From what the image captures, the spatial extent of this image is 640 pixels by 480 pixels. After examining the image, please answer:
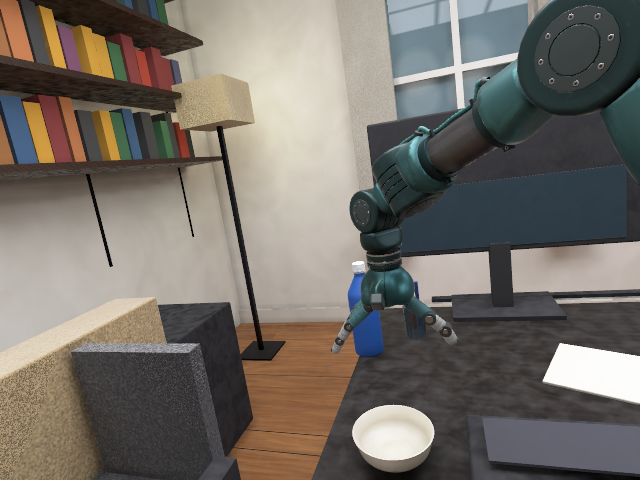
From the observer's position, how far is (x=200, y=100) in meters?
2.414

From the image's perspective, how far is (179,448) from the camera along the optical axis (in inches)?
42.03

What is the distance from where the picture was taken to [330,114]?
292.3 centimetres

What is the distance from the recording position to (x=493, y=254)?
1240 millimetres

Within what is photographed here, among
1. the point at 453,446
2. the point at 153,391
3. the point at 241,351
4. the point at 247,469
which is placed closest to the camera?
the point at 453,446

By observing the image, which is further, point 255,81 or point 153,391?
point 255,81

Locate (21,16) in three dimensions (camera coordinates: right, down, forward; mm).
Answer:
(-1301, -974, 1690)

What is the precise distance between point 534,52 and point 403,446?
0.687 metres

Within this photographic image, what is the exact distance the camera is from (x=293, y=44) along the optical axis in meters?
2.888

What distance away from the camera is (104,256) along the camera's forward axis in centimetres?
220.3

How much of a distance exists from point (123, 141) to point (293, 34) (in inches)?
58.97

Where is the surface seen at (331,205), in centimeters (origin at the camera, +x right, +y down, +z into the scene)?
(9.1, -27.4, 308.0)

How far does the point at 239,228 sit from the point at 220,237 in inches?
27.03

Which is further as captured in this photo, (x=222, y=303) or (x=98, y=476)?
(x=222, y=303)

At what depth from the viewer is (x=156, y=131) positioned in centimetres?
247.6

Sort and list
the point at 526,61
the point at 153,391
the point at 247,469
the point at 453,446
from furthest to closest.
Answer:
the point at 247,469, the point at 153,391, the point at 453,446, the point at 526,61

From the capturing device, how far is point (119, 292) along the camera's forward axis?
228.2 cm

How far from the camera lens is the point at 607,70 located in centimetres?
31.3

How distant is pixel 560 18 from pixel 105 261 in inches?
93.58

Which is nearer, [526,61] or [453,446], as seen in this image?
[526,61]

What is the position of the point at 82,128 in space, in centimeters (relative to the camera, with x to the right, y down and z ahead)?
(-117.2, -55.0, 191.4)

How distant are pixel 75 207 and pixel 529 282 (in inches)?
115.33

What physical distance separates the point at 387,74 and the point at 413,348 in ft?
6.786
